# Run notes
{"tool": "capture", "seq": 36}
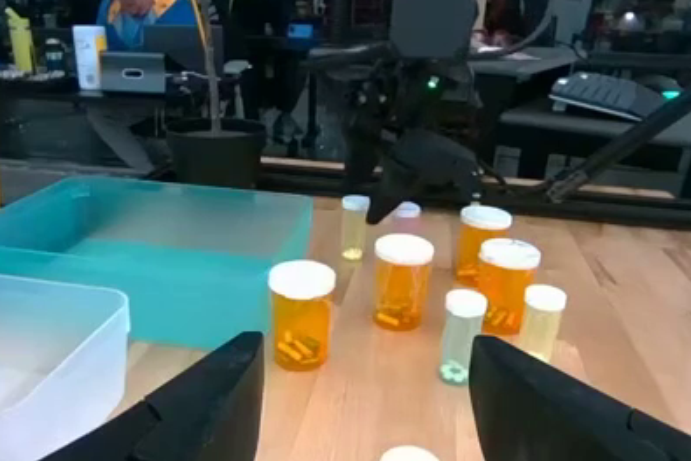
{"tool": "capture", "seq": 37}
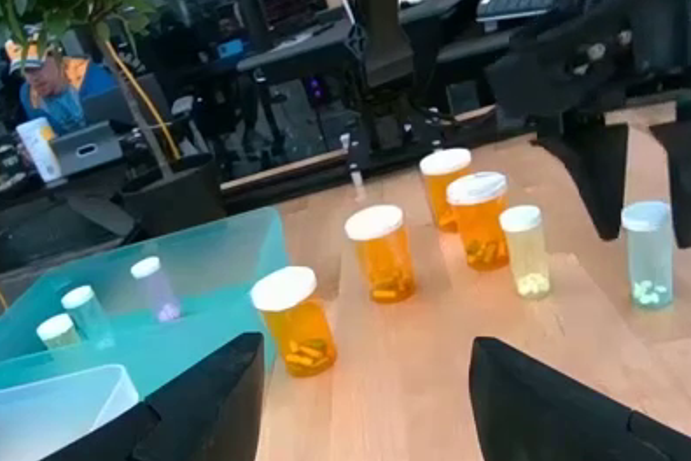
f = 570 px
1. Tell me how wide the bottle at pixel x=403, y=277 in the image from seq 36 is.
About 3.9 centimetres, judging by the image.
